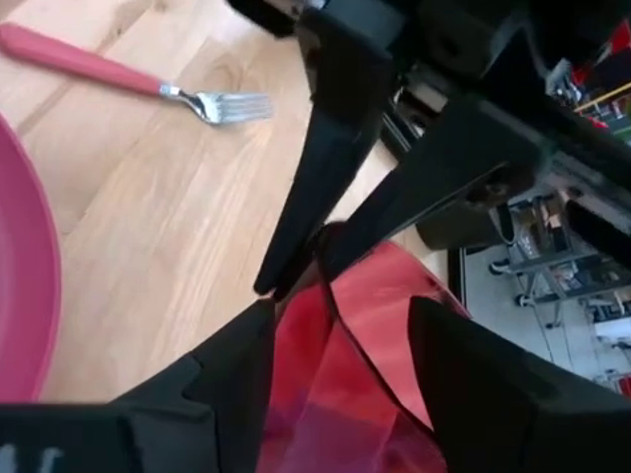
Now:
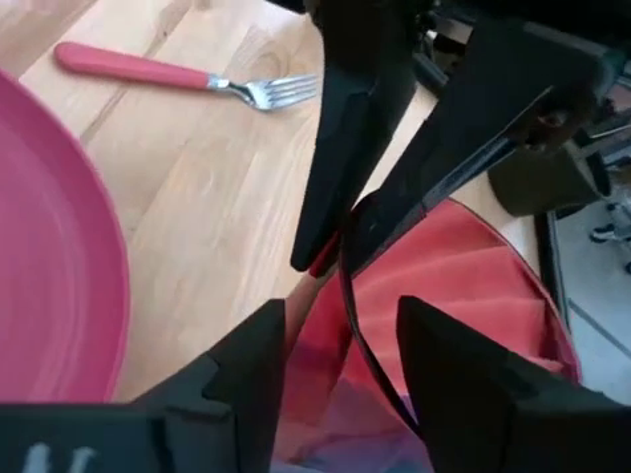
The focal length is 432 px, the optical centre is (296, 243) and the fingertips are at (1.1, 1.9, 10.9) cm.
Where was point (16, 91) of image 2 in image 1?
out of view
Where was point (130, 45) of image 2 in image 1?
[82, 38]
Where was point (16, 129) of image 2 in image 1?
out of view
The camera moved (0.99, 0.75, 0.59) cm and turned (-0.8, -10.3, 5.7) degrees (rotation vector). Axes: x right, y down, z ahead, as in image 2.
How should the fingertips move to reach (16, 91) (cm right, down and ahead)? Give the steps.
Match in image 1: out of view, so can't triangulate
Depth: about 18.6 cm
Right of the camera: about -12.2 cm
Down from the camera: about -6.6 cm
From the fingertips = (right, down, depth) - fingertips = (-12.2, -6.6, 18.6) - (1.1, 1.9, 10.9) = (-13.3, -8.5, 7.7) cm
Between the fingers? no
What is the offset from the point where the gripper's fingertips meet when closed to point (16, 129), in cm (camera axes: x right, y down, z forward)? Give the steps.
Match in image 1: out of view, so can't triangulate
Depth: about 18.7 cm
Right of the camera = (x - centre x) * depth / focal length = (16 - 296) * 18.7 / 432 = -12.1 cm
Down from the camera = (y - centre y) * depth / focal length = (129 - 243) * 18.7 / 432 = -4.9 cm
From the fingertips = (right, down, depth) - fingertips = (-12.1, -4.9, 18.7) - (1.1, 1.9, 10.9) = (-13.2, -6.8, 7.8) cm
Between the fingers? no
